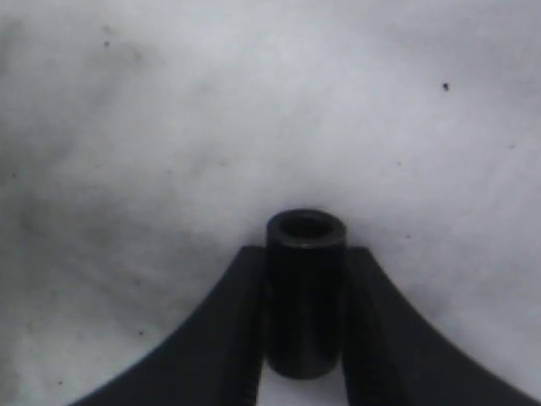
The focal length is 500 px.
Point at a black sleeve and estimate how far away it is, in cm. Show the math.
Location: (306, 306)
Edge pixels: (303, 379), (307, 209)
Apparent size = sqrt((307 - 303)^2 + (379 - 209)^2) = 170 px
True size: about 3.6 cm
Depth = focal length * true size / apparent size = 500 * 3.6 / 170 = 10.6 cm
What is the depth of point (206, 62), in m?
0.11
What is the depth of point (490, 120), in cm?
11.0
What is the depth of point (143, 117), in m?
0.12
